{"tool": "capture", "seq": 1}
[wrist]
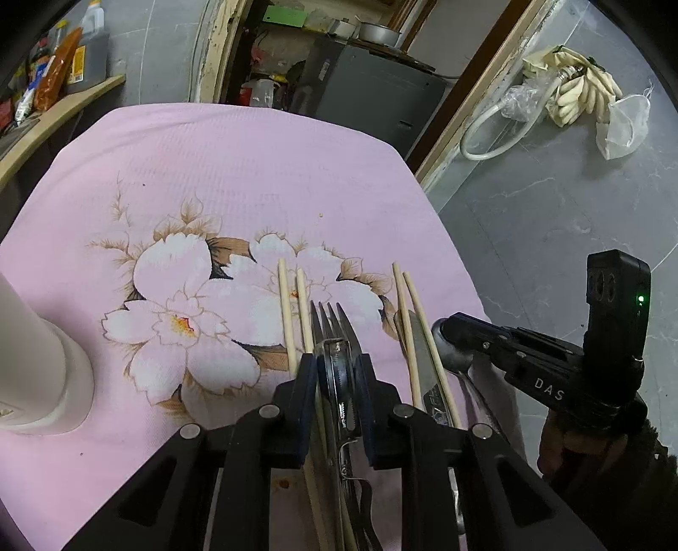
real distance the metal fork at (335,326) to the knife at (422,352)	6 cm
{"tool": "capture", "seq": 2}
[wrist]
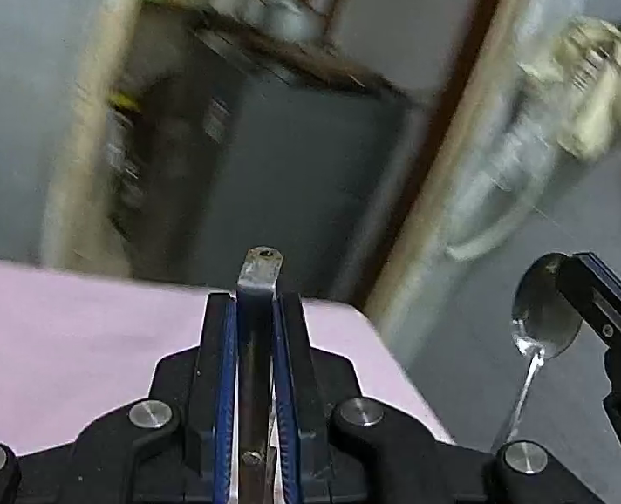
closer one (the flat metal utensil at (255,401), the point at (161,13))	The flat metal utensil at (255,401)
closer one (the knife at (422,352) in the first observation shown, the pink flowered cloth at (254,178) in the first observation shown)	The knife
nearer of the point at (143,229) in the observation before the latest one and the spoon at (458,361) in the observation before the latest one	The point at (143,229) in the observation before the latest one
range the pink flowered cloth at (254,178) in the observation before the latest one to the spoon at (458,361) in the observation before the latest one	22 cm
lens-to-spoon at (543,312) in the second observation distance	23 cm
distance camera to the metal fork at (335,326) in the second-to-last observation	16 cm
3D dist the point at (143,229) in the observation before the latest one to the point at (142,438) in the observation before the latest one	13 cm
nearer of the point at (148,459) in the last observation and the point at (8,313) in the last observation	The point at (148,459) in the last observation
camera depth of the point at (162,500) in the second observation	7 cm
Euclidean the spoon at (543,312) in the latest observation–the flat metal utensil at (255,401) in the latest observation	16 cm
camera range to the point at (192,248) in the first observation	14 cm
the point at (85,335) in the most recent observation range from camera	47 cm
